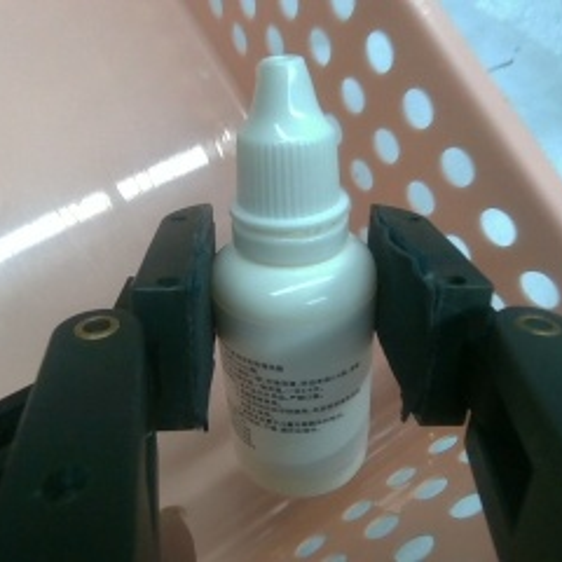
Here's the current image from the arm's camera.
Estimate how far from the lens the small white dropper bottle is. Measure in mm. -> 92
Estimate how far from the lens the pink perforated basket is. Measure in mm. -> 105
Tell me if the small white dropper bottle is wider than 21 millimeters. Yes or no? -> Yes
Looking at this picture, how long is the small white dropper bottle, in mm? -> 91
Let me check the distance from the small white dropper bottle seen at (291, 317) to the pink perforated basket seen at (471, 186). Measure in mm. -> 48
